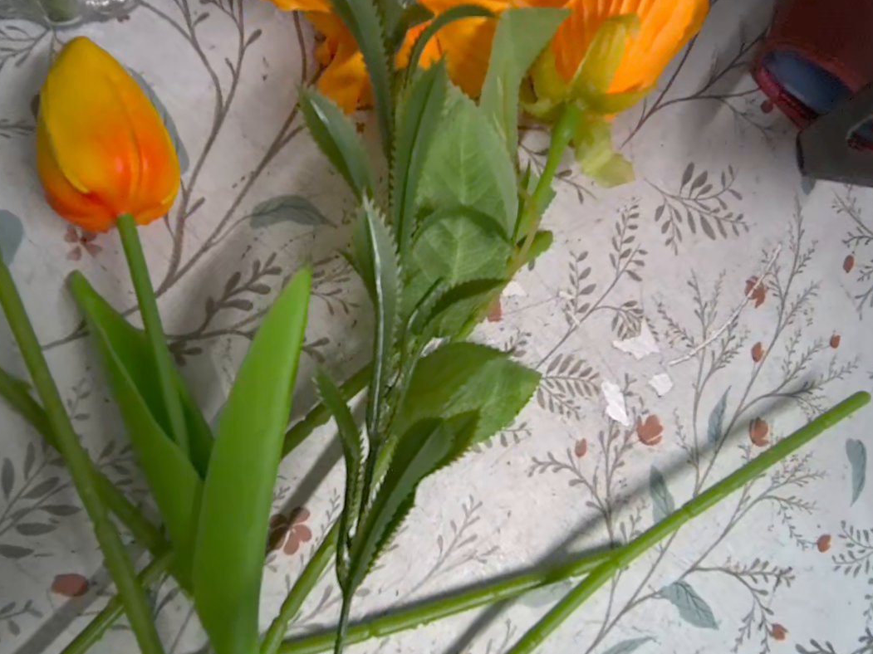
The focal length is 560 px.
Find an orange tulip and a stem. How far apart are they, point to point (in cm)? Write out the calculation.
Orange tulip: at (107, 153), depth ≈ 14.1 cm
Stem: at (124, 222), depth ≈ 14.8 cm
Gap across the image ≈ 1.4 cm
Depth gap = 14.8 − 14.1 = 0.7 cm
Distance = √(gap across the image² + depth gap²) = √(1.4² + 0.7²) = 1.6 cm
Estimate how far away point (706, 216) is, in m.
0.234
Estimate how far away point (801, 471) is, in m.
0.241
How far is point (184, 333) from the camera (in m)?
0.171
